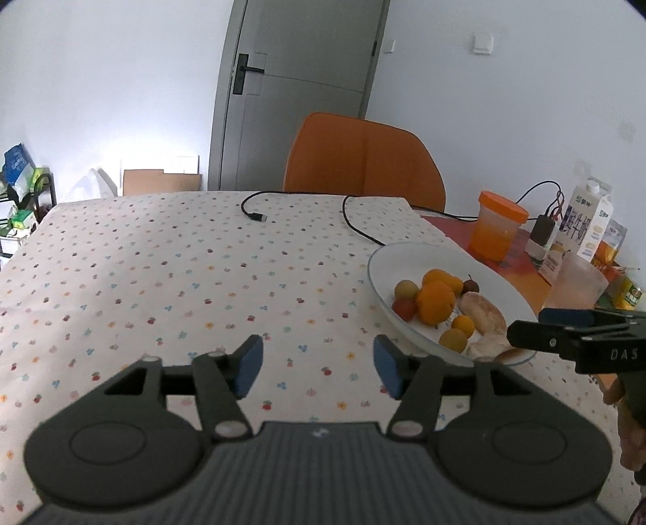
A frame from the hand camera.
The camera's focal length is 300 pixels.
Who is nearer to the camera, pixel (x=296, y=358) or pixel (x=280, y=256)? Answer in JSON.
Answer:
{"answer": "pixel (x=296, y=358)"}
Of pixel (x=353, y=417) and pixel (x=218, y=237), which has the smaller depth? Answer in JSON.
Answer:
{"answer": "pixel (x=353, y=417)"}
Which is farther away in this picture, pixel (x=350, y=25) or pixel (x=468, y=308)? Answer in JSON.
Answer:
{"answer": "pixel (x=350, y=25)"}
